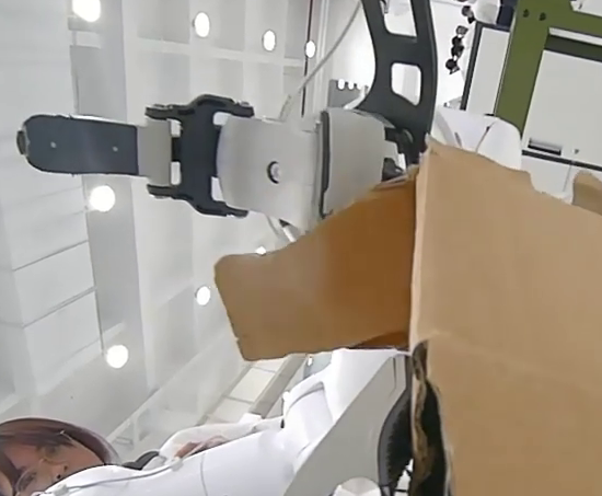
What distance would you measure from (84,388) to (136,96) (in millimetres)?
2456

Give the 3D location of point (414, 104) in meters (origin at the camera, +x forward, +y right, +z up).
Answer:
(0.268, 0.055, 0.072)

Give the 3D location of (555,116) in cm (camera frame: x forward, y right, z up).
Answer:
(112.0, 55.1, 30.5)

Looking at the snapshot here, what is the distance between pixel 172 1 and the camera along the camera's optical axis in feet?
16.767

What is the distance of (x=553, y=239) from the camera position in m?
0.105

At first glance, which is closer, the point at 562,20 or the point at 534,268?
the point at 534,268

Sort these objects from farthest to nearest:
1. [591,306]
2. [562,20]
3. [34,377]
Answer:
[34,377], [562,20], [591,306]

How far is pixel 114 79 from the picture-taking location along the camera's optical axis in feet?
15.592

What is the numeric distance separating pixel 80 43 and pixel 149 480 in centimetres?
466.6

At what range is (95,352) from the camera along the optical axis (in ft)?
16.292

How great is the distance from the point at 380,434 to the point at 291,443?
1.538ft

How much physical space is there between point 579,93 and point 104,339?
4.772 metres

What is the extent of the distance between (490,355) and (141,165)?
190 millimetres

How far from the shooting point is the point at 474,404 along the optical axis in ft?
0.232

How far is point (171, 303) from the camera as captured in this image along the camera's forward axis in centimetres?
566.6

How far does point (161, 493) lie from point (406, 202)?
19.10 inches

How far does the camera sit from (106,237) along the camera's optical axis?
500.1 centimetres

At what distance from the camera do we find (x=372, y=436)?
93 mm

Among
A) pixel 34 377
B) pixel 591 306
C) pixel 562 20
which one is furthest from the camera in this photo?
pixel 34 377

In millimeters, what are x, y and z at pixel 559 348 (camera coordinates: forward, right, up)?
(80, 43, -16)

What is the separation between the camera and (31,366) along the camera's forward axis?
449.1 centimetres
